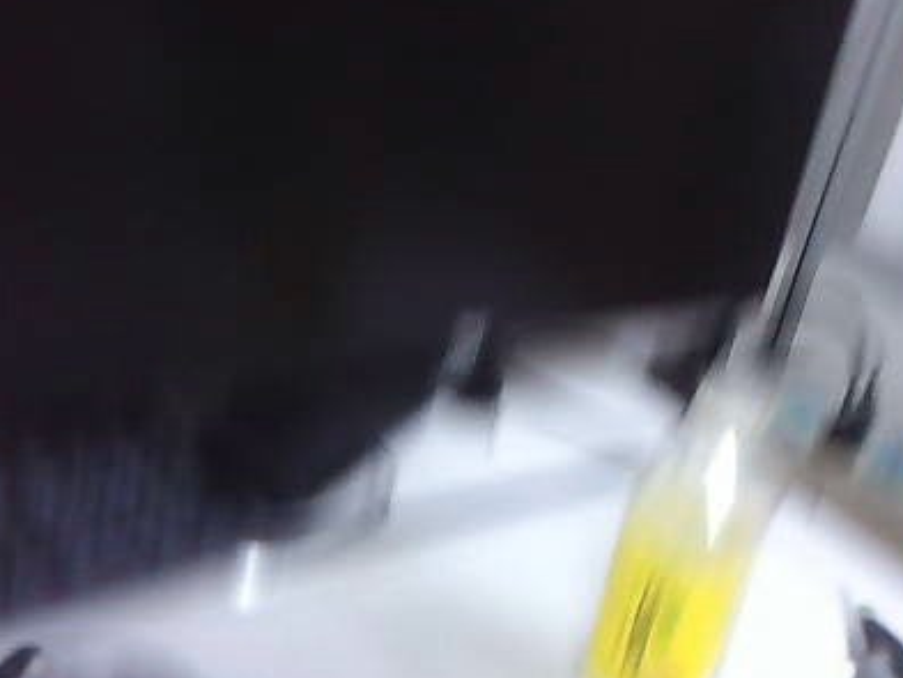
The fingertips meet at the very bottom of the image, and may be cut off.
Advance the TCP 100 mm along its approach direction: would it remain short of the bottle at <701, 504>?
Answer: yes
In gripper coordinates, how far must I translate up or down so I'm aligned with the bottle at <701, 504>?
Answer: 218 mm down
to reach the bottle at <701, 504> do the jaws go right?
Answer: yes
